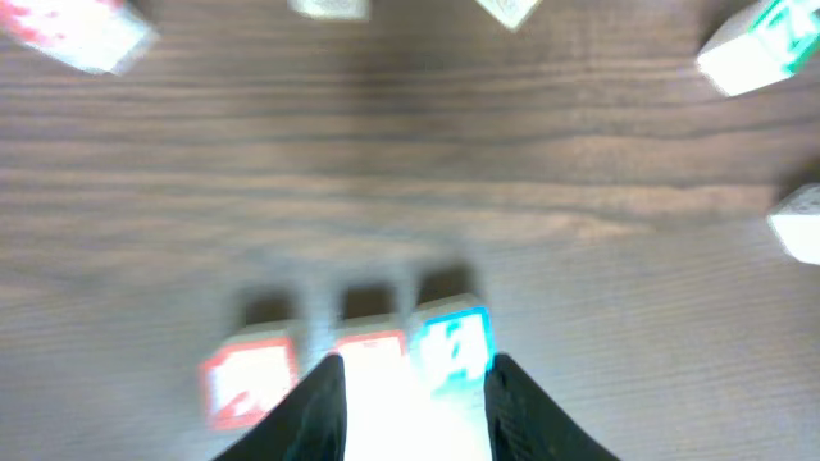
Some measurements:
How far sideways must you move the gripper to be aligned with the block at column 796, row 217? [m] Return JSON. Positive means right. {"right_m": 0.196}
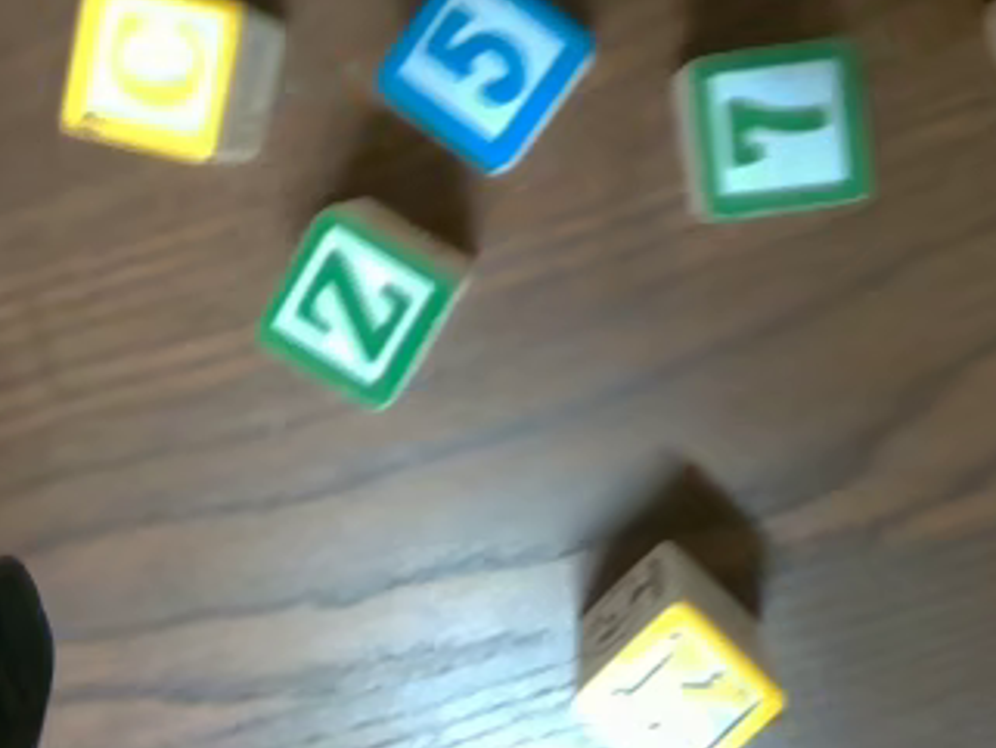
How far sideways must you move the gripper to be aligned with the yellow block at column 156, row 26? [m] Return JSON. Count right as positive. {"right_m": -0.070}
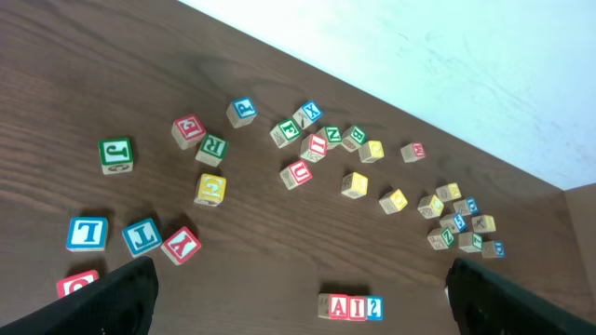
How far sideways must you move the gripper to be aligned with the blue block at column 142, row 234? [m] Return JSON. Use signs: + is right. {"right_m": -0.165}
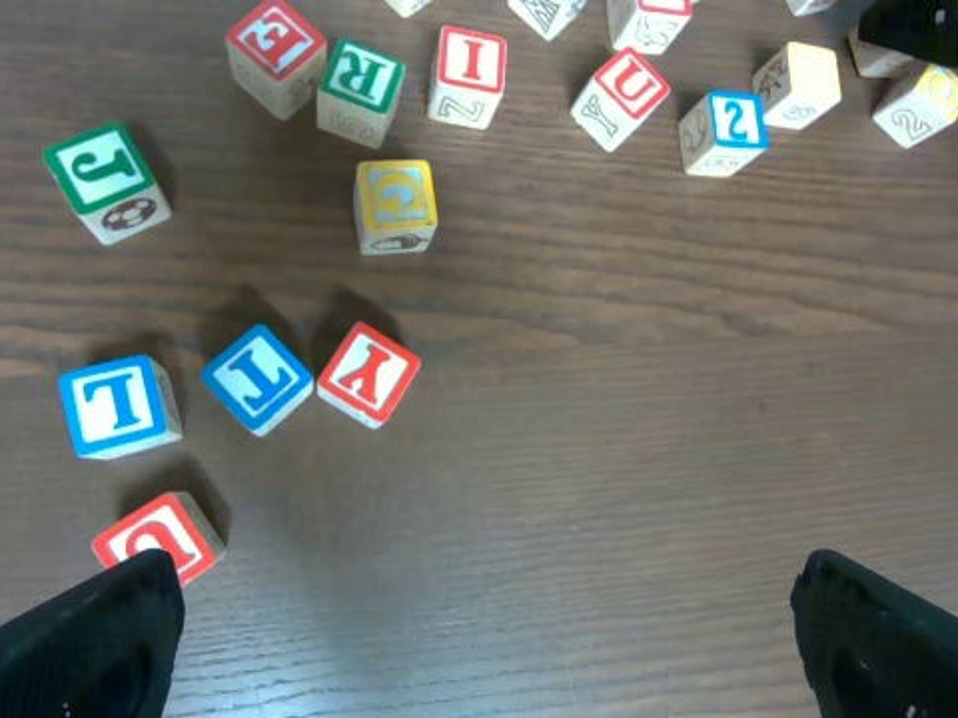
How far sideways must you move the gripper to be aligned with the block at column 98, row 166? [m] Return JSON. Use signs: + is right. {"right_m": -0.142}
